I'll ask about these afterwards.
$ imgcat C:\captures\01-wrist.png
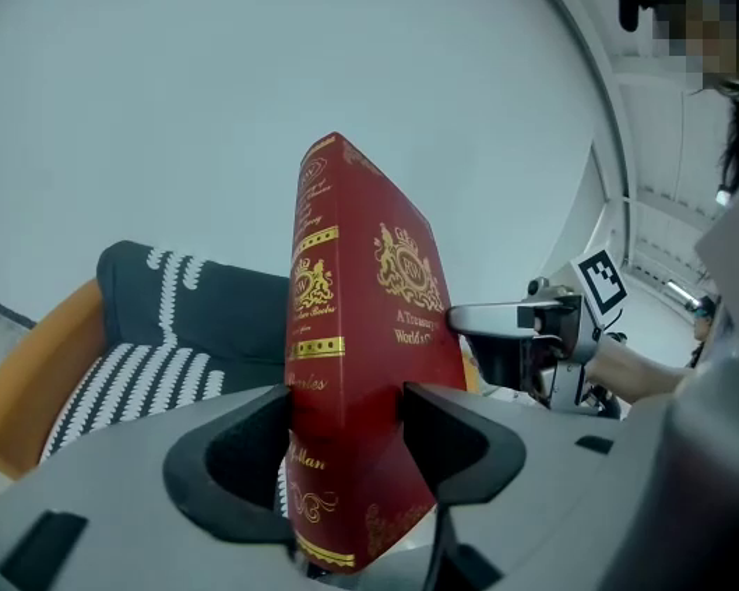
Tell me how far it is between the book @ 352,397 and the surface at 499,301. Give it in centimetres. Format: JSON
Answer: {"result_cm": 139.0}
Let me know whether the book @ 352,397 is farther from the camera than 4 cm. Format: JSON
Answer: {"result": true}
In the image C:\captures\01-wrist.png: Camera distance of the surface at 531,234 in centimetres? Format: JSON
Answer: {"result_cm": 103.5}
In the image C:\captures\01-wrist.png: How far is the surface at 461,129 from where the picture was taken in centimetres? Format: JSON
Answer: {"result_cm": 61.6}
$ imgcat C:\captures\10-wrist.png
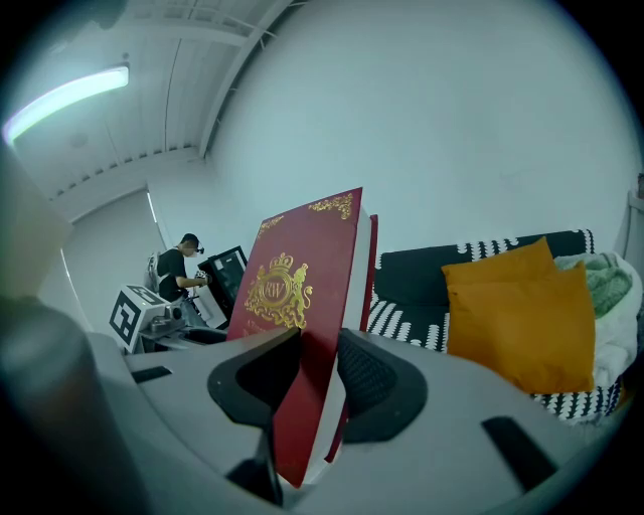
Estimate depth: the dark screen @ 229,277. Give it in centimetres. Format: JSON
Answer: {"result_cm": 158.0}
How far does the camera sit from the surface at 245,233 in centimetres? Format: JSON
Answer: {"result_cm": 208.9}
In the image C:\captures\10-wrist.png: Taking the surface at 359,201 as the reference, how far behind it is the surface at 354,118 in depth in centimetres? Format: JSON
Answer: {"result_cm": 53.3}
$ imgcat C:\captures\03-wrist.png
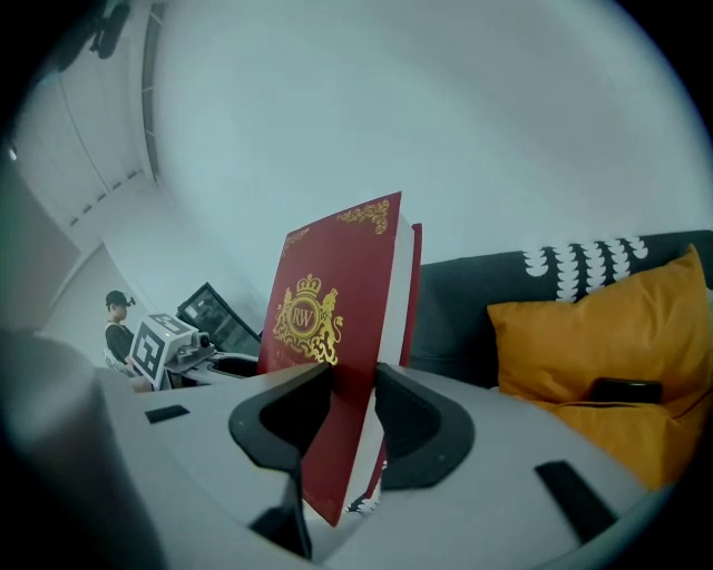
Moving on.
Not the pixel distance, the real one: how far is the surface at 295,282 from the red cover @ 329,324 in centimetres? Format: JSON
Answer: {"result_cm": 5.3}
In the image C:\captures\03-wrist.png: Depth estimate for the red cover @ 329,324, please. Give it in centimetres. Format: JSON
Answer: {"result_cm": 12.2}
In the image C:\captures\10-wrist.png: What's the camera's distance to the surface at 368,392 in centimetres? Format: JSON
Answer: {"result_cm": 6.5}
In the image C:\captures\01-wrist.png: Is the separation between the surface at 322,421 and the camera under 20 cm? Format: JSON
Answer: {"result": true}
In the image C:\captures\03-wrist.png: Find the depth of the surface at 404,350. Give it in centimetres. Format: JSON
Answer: {"result_cm": 12.5}
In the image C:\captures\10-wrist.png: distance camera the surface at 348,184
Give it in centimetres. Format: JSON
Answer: {"result_cm": 87.8}
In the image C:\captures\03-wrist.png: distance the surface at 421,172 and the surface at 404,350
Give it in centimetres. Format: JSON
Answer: {"result_cm": 33.8}
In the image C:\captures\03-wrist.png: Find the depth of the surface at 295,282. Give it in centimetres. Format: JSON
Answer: {"result_cm": 14.6}
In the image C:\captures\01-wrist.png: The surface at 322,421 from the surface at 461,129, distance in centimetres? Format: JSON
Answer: {"result_cm": 91.8}
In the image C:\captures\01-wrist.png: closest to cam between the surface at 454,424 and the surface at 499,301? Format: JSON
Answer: {"result": "surface at 454,424"}
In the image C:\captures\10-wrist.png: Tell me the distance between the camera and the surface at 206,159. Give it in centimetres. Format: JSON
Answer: {"result_cm": 194.3}
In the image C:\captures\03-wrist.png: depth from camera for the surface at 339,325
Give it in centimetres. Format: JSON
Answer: {"result_cm": 11.9}
